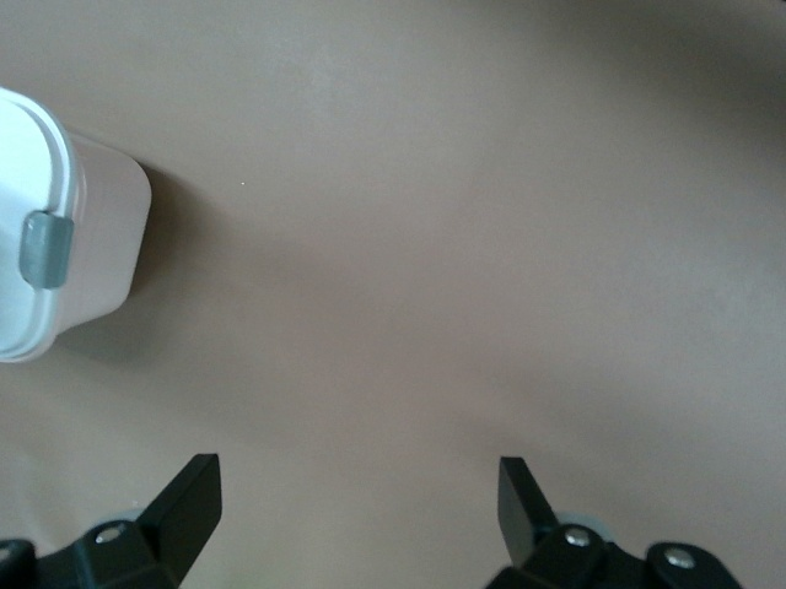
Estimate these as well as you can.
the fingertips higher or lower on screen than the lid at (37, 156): Lower.
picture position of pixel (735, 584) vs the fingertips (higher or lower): Lower.
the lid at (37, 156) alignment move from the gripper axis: Left: 29.0 cm / up: 15.0 cm.
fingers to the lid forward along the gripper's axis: 25.6 cm.
